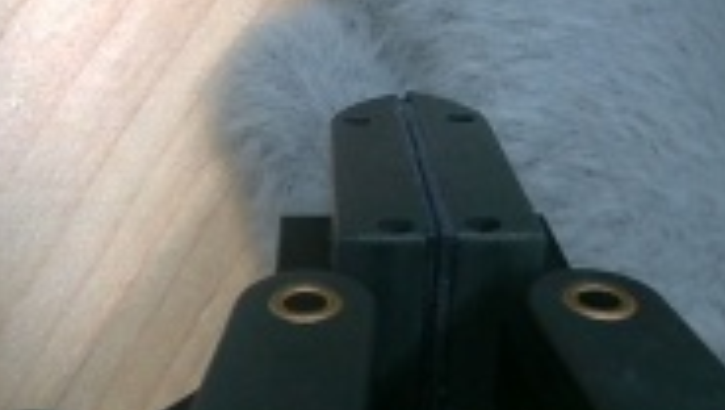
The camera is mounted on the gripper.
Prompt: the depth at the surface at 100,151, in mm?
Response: 127 mm

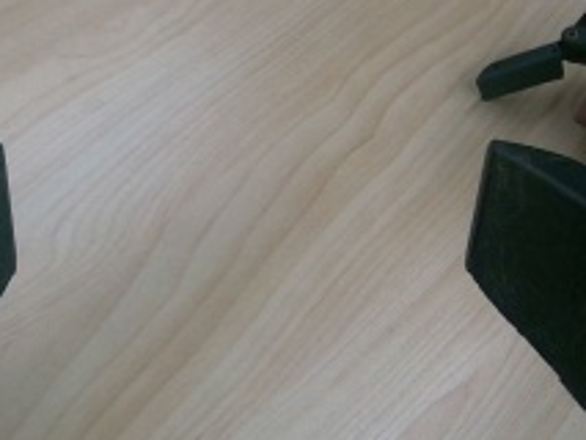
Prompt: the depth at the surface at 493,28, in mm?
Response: 378 mm

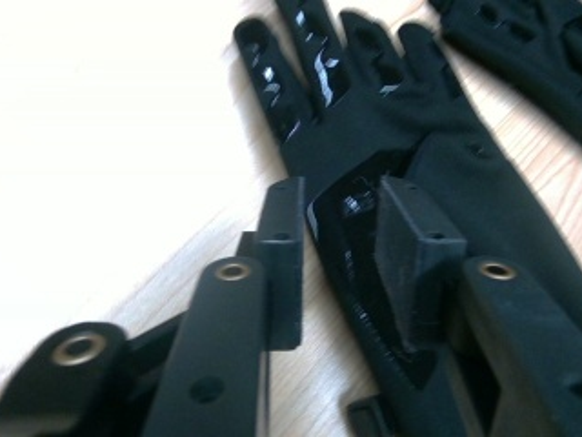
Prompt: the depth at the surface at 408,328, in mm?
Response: 84 mm

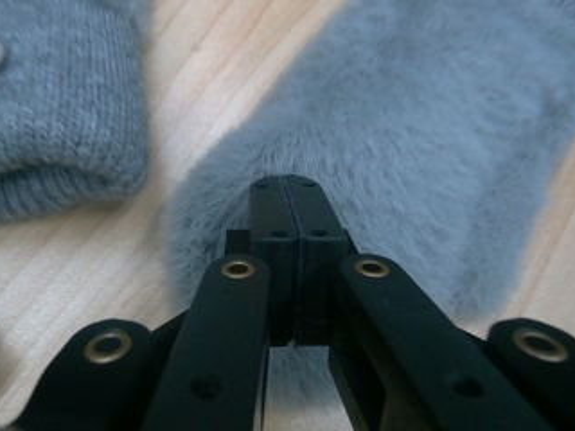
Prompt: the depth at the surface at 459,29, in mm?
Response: 150 mm

